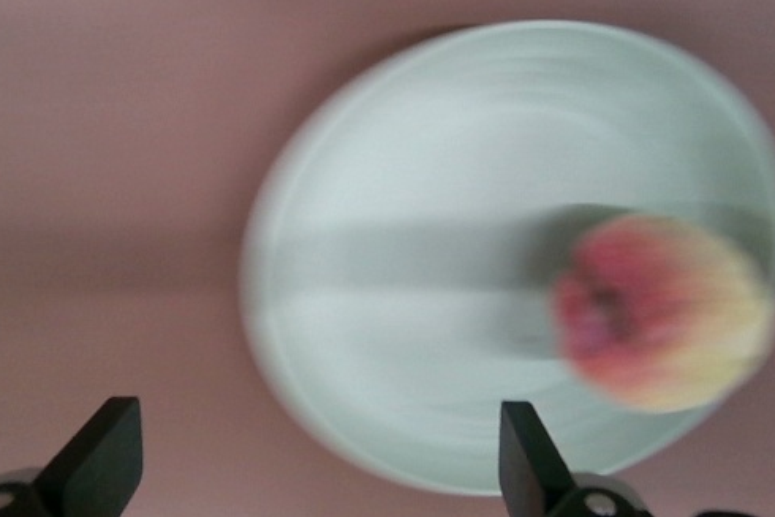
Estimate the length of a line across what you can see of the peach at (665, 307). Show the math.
Real size ~ 7.3 cm
Endpoints: (619, 402), (704, 231)
Apparent size = sqrt((704 - 619)**2 + (402 - 231)**2) = 191 px
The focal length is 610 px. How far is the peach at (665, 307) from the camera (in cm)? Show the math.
Distance from the camera = focal length * real size / apparent size = 610 * 7.3 / 191 = 23.3 cm
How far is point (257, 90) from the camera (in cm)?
25.2
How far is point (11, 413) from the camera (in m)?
0.30
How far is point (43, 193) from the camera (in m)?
0.26
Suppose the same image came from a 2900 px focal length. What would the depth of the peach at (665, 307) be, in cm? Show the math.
Distance from the camera = focal length * real size / apparent size = 2900 * 7.3 / 191 = 110.8 cm
